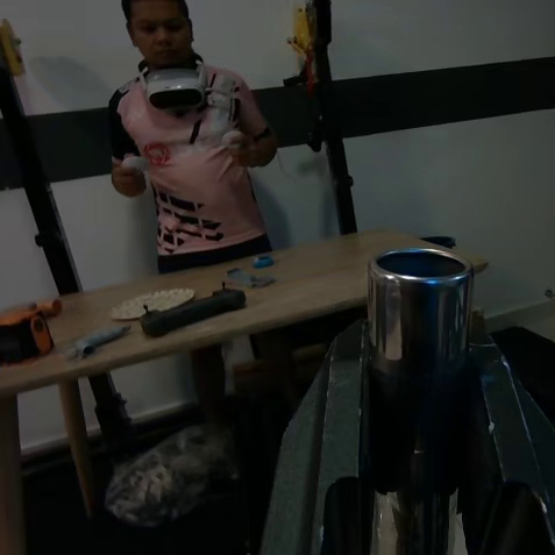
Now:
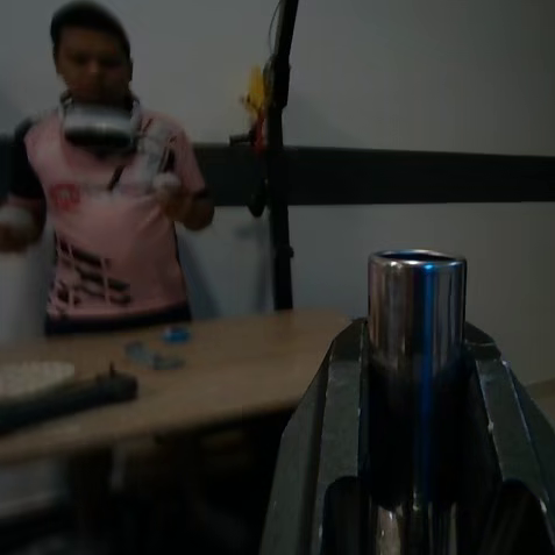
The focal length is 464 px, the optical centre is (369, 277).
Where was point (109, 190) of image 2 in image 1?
[192, 143]
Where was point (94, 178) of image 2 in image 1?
[178, 135]
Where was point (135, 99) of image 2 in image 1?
[198, 58]
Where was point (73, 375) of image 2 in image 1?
[194, 296]
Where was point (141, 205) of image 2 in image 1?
[219, 154]
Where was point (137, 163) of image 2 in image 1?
[211, 116]
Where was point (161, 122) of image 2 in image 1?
[223, 76]
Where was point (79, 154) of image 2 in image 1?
[163, 115]
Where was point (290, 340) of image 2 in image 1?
[358, 256]
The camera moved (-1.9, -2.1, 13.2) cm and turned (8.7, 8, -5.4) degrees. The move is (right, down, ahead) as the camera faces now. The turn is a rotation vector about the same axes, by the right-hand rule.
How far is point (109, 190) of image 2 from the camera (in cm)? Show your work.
Same point in image 1: (192, 143)
Lens distortion: small
Corrected for the turn = (192, 143) rotated by (-8.7, -8, 5.4) degrees = (132, 191)
Shift in x = 132 − 109 = 23 px
Pixels from centre = 132 − 369 = -237 px
Depth = (focal length × move right − pixels from centre × move ahead) / shift = (464 × (-1.9) − (-237) × 13.2) / 23 = (-881.6 − (-3128.4)) / 23 = 2246.8 / 23 = 97.7 cm
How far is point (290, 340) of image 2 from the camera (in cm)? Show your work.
Same point in image 1: (358, 256)
Lens distortion: small
Corrected for the turn = (358, 256) rotated by (-8.7, -8, 5.4) degrees = (291, 323)
Shift in y = 323 − 340 = -17 px
Pixels from centre = 323 − 277 = 46 px
Depth = (focal length × move down − pixels from centre × move ahead) / shift = (464 × (-2.1) − 46 × 13.2) / (-17) = (-974.4 − 607.2) / (-17) = -1581.6 / (-17) = 93.0 cm
